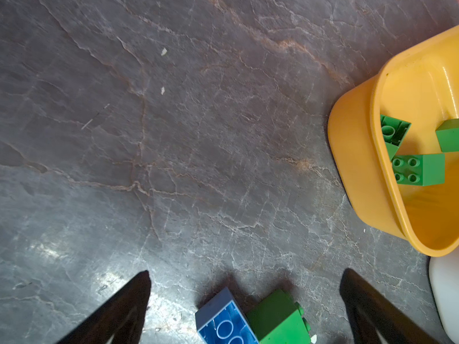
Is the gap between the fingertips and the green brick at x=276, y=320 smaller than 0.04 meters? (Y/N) N
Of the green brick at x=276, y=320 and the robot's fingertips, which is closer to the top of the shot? the robot's fingertips
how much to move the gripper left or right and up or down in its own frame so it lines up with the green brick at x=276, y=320 right by 0.026 meters, down by 0.085 meters
